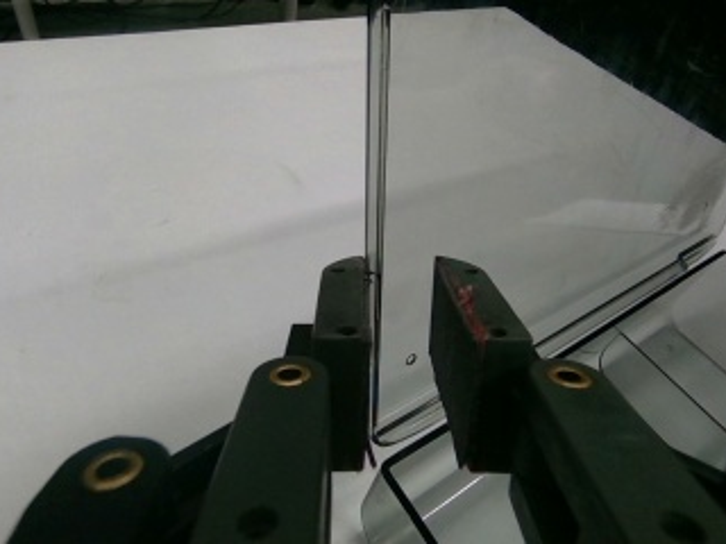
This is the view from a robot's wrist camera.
Identify the one closer to the camera: point (262, 257) or point (3, 379). Reply in plain English.
Pretty sure it's point (3, 379).
Depth reading at point (73, 196) in mm? Reply in plain English.
Somewhere near 217 millimetres.
How far is point (3, 379) to point (298, 266) in mm? Reply in plain English.
The distance is about 113 millimetres.
Distance from point (73, 196) to point (262, 257) in mm? Reply in plain English.
About 90 millimetres, straight-line.
